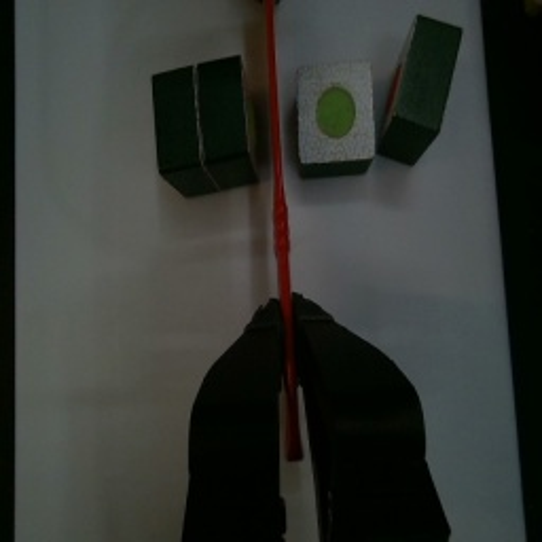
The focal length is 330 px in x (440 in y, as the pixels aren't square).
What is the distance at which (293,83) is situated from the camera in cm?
17.7

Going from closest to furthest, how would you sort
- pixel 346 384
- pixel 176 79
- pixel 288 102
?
1. pixel 346 384
2. pixel 176 79
3. pixel 288 102

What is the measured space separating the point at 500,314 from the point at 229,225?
142 mm

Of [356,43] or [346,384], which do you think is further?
[356,43]

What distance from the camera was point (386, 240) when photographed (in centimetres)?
17.0

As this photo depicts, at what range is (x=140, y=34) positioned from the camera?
0.186 meters

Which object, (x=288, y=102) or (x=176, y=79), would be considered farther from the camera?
(x=288, y=102)

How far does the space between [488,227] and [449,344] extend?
4.8 cm

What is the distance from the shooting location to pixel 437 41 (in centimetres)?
13.3

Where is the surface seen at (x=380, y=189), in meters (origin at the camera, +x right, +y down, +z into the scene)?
(0.055, -0.032, 0.171)

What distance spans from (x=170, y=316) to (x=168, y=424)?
4.3cm

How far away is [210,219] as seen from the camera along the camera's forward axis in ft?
0.585

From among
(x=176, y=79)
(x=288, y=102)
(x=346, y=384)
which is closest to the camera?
(x=346, y=384)

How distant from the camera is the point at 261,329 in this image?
0.107 metres

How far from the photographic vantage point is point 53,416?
18.2 cm

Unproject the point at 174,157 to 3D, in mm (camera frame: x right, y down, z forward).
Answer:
(-41, -36, 139)

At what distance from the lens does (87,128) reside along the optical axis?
18.6 cm

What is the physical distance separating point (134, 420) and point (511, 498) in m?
0.193

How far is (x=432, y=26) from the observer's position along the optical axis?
13.3 centimetres

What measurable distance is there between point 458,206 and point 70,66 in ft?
0.727

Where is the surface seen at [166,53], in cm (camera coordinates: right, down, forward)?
(-6.0, -9.2, 18.4)

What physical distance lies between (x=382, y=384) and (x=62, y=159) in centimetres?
19.5

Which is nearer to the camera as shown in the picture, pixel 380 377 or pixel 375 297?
pixel 380 377
